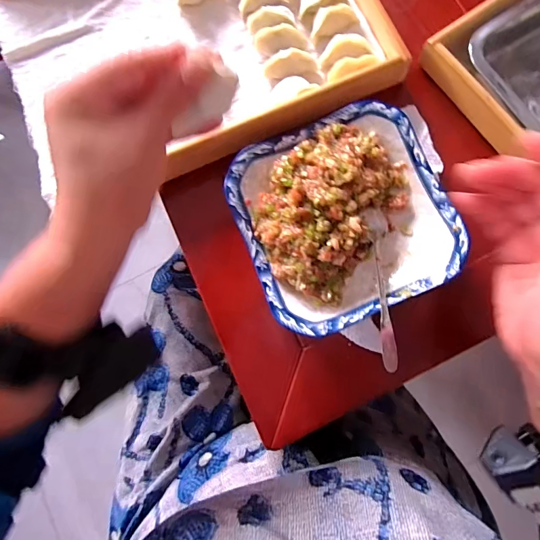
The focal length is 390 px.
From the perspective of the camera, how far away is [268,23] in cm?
38.5

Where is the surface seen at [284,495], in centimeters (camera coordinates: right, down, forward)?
(1.2, 15.3, 29.6)

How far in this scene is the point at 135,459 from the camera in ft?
1.628

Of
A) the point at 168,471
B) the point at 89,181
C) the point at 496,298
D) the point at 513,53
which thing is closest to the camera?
the point at 89,181

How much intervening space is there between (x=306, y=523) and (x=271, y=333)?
0.492 ft

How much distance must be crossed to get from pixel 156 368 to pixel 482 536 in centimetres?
36.2

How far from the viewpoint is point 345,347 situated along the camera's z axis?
1.221 feet

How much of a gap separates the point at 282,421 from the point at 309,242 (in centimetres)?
16.2

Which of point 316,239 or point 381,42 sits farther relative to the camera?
point 381,42

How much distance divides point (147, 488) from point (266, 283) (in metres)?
0.286

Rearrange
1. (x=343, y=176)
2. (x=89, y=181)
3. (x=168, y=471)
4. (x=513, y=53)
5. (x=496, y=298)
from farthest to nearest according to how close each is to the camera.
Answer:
(x=168, y=471) → (x=513, y=53) → (x=343, y=176) → (x=496, y=298) → (x=89, y=181)

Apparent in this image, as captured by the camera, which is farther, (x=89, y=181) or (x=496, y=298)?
(x=496, y=298)

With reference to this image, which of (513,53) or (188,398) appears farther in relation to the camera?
(188,398)

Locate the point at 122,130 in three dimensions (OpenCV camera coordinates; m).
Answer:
(-0.078, -0.075, 0.210)

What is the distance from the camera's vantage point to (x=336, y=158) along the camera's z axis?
1.078 feet

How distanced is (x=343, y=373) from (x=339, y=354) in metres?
0.017

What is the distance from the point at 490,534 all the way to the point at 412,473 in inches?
2.22

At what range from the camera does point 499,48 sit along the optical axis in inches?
14.01

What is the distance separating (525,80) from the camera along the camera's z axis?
1.177ft

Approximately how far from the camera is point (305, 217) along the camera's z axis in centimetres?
33.0

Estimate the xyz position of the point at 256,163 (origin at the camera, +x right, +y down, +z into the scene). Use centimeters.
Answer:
(-1.2, -10.2, 36.4)

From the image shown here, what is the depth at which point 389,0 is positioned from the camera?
39.2 centimetres

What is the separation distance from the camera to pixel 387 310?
332mm
